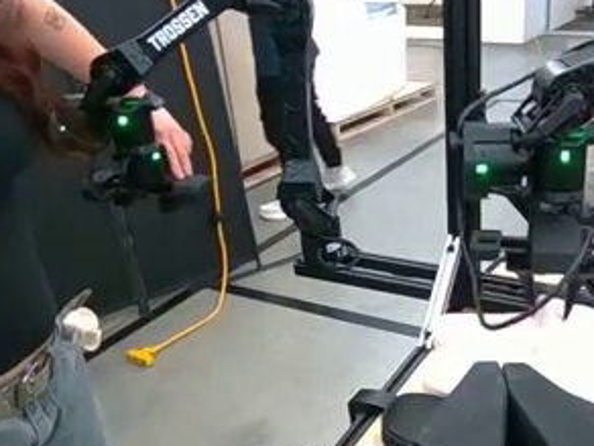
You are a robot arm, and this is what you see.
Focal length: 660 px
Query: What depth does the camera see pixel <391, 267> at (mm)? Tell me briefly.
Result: The distance between the lens and pixel <391, 267> is 958 mm.
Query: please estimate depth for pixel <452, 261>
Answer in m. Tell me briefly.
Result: Seen from the camera, pixel <452, 261> lies at a depth of 0.826 m.
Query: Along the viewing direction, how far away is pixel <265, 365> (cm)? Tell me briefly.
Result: Seen from the camera, pixel <265, 365> lies at a depth of 211.6 cm.
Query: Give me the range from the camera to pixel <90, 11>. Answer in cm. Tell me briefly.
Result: From the viewpoint of this photo, pixel <90, 11> is 227.9 cm away.
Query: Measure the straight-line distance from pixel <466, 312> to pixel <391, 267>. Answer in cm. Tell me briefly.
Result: The 3D distance between pixel <466, 312> and pixel <391, 267> comes to 14.7 cm.
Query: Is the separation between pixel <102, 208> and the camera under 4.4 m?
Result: Yes.
